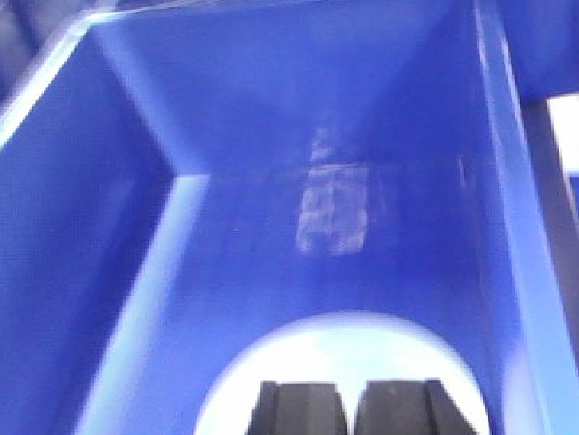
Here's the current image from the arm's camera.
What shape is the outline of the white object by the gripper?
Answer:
Round, like a disc
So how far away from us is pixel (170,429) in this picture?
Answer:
48.0 centimeters
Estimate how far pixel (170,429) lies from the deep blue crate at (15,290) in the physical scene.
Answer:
13.6 centimeters
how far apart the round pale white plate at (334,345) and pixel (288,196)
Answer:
24.5 centimeters
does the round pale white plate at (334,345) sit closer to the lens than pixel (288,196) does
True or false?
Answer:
true
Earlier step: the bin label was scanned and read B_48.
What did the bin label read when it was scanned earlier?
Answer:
The bin label read B_48.
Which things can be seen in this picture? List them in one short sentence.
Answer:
There is a blue container, a round white object that looks like a plate, and two dark gripper fingers.
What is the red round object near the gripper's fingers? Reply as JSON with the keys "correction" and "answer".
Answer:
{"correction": "The round object is white, not red.", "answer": "It looks like a plate or a similar disc."}
